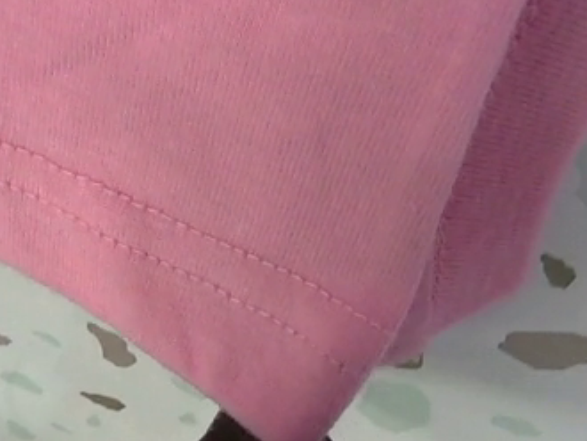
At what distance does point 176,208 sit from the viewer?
0.374 feet

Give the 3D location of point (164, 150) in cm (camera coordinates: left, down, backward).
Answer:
(2.0, -1.1, -11.1)

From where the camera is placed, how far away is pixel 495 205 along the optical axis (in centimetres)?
10.9

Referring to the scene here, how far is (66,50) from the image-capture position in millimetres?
109

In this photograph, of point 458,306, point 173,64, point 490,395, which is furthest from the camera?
point 490,395

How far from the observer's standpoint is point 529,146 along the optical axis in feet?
0.334

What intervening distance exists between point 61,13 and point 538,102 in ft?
0.226

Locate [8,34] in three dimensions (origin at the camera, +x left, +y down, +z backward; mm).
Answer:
(44, -28, -111)

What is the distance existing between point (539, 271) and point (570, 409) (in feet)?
0.145

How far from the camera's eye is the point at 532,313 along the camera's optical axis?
13.2cm

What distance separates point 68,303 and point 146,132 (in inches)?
3.35

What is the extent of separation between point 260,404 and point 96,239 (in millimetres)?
41

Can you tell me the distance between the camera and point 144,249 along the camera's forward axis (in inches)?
4.67

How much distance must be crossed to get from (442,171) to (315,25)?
1.02 inches

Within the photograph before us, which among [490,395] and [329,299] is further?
[490,395]

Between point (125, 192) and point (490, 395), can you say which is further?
point (490, 395)

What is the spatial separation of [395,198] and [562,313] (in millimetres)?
50

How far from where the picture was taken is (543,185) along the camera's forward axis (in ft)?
0.352

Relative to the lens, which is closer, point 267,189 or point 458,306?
point 267,189

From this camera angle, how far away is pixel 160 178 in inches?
4.46

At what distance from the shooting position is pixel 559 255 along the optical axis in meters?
0.120

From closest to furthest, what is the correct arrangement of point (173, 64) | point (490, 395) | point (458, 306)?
point (173, 64)
point (458, 306)
point (490, 395)

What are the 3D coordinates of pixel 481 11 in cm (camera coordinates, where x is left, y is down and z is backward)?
(-2.2, -2.4, -8.6)
